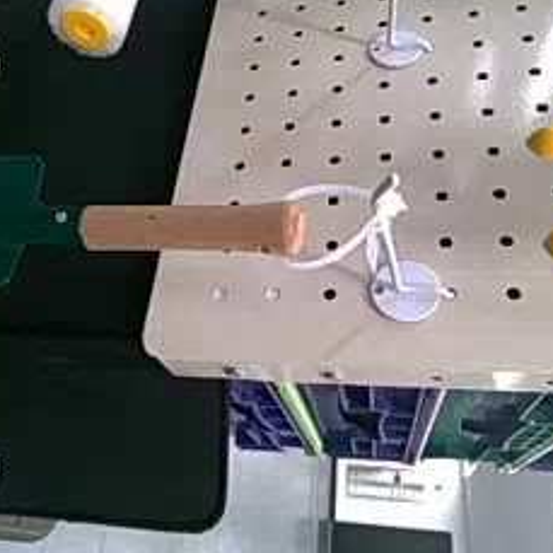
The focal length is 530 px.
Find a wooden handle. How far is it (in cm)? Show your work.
Position in the image: (189, 228)
Endpoints: (193, 206), (193, 249)
Apparent size = 249 - 206 = 43 px
Real size ≈ 1.6 cm
Distance from the camera = focal length × real size / apparent size = 530 × 1.6 / 43 = 19.7 cm
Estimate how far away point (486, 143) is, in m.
0.290
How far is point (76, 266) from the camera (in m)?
0.336
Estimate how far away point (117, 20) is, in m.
0.288
